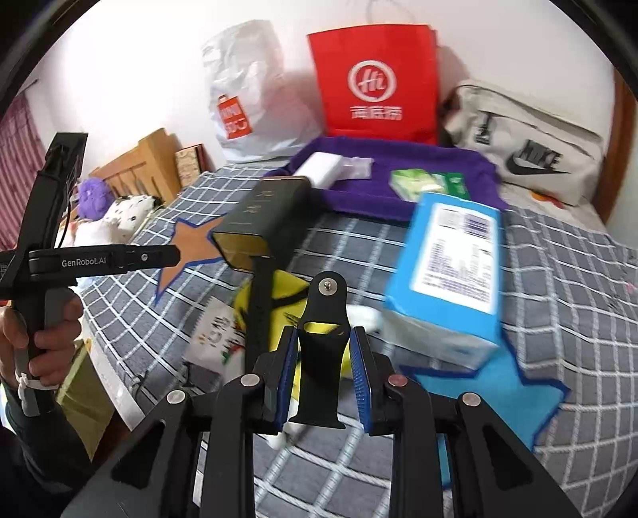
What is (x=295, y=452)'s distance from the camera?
149 millimetres

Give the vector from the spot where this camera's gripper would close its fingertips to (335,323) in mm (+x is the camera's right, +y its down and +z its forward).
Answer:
(5, -9, -3)

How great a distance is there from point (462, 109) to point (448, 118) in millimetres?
41

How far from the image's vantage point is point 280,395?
0.237 ft

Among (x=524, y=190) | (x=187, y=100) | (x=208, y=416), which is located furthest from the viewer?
(x=187, y=100)

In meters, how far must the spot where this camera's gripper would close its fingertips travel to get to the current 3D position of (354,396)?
0.078

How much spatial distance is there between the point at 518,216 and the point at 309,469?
1.294ft

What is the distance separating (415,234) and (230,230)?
180 mm

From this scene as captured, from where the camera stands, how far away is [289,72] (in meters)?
0.461

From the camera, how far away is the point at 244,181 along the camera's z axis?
456mm

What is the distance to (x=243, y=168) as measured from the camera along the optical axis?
490 mm

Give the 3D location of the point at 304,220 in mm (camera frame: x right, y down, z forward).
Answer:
(-24, -62, 294)

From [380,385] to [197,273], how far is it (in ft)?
0.952

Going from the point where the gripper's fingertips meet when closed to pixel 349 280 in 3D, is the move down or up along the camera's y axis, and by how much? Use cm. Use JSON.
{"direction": "up", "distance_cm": 2.7}

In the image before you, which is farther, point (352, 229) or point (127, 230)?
point (127, 230)

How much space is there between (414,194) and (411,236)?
0.124 meters

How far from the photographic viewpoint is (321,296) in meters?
0.134

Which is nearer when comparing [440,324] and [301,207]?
[440,324]

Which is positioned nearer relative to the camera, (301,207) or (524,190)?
(301,207)

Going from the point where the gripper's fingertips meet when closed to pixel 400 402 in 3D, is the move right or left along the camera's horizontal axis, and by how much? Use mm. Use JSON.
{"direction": "right", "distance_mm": 23}

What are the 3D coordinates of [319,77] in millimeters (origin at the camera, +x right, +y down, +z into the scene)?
(-9, -381, 371)

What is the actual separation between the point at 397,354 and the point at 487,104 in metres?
0.431

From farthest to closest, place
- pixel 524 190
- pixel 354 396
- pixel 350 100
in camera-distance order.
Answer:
pixel 350 100
pixel 524 190
pixel 354 396

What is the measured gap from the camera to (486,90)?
26.6 cm

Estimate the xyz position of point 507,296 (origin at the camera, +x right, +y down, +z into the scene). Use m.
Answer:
(0.189, 0.026, 0.202)

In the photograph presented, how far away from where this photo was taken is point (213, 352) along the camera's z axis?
0.174 meters

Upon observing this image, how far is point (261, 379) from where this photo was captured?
7.7cm
